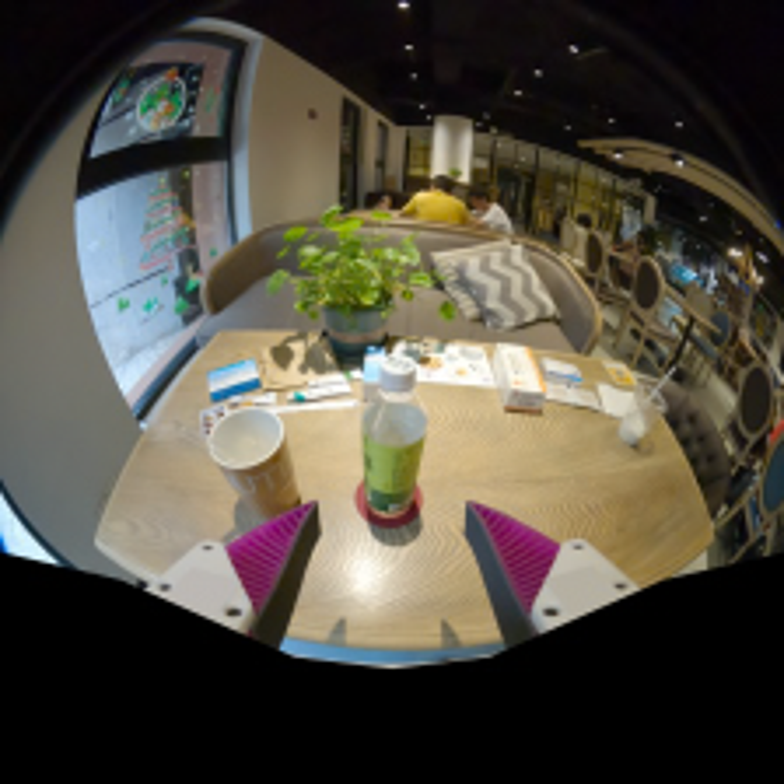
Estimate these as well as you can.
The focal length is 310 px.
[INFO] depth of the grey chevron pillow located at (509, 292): 124.5 cm.
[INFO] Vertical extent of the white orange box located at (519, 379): 5.0 cm.
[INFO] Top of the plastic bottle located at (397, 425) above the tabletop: 21.1 cm.
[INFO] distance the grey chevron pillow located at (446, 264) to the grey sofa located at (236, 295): 102.2 cm.
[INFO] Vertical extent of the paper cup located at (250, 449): 12.9 cm.
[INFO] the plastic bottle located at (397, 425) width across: 5.6 cm.
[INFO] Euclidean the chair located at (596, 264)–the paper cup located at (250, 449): 323.7 cm.
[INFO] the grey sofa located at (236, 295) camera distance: 128.9 cm.
